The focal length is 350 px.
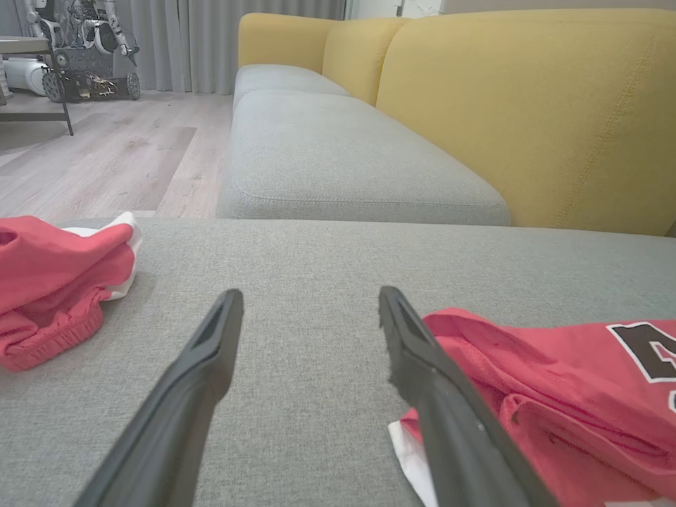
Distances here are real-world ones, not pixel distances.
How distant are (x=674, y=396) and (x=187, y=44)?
12.748ft

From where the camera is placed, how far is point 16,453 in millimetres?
157

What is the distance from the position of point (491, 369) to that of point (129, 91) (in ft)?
11.13

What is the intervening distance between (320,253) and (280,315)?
108 mm

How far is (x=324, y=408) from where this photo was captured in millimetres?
204

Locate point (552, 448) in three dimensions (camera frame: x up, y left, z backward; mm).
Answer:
(-92, -101, -163)

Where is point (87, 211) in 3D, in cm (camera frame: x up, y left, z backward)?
(14.6, 85.6, -110.4)

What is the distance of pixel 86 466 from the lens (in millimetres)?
157

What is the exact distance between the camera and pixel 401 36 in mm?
1360

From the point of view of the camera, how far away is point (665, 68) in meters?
0.55

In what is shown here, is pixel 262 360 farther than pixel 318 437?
Yes

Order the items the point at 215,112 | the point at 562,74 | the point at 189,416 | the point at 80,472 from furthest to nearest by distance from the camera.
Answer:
the point at 215,112, the point at 562,74, the point at 80,472, the point at 189,416

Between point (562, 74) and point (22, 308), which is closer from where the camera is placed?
point (22, 308)

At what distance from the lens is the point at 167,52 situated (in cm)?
309.9

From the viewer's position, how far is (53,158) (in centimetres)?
147.1

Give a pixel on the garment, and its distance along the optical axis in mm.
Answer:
(576, 401), 170 mm

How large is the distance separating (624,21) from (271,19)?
2.51 m

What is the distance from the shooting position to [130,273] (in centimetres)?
26.4
